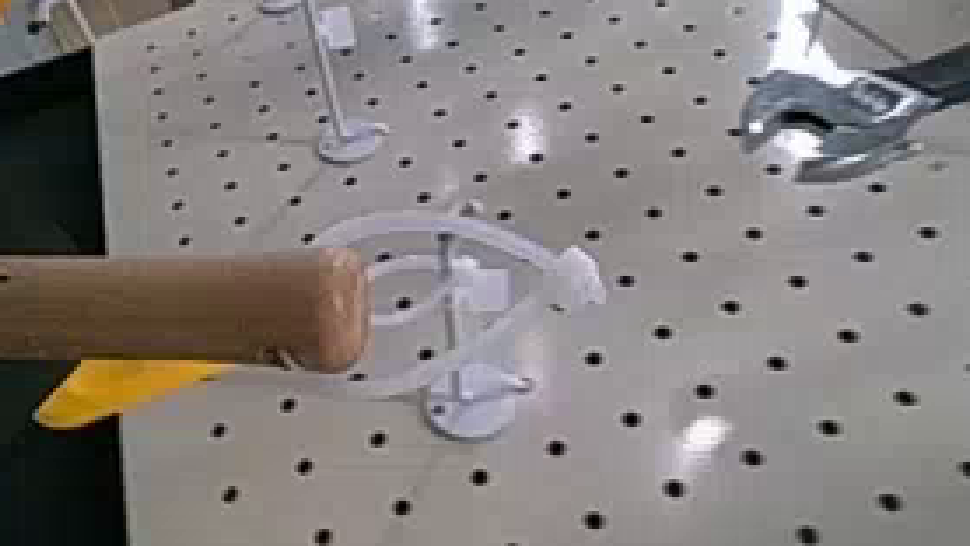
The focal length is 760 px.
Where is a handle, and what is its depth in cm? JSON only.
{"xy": [257, 309], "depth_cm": 10.4}
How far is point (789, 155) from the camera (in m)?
0.337
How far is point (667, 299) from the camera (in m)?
0.299
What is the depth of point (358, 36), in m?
0.464
